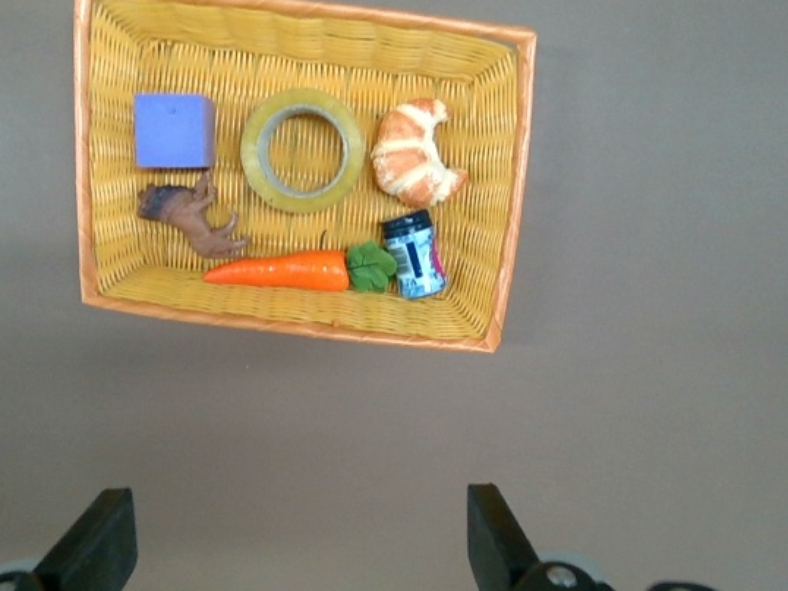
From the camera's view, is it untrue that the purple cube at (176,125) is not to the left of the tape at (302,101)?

Yes

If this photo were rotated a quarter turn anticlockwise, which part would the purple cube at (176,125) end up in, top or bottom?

Bottom

